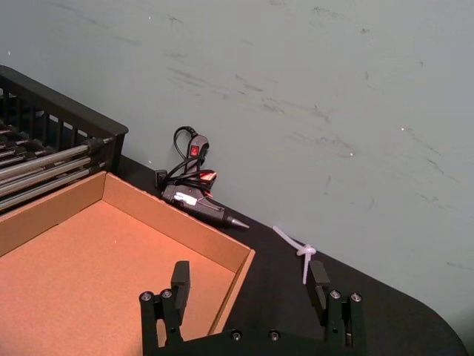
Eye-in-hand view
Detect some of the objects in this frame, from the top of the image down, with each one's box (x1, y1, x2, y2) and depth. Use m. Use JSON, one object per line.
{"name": "black rack with metal rods", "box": [0, 65, 128, 214], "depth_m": 0.386}
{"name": "black glue gun", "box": [155, 126, 249, 228], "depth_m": 0.389}
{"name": "cardboard box", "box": [0, 172, 254, 356], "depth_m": 0.272}
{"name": "white zip tie", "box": [273, 225, 316, 285], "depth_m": 0.389}

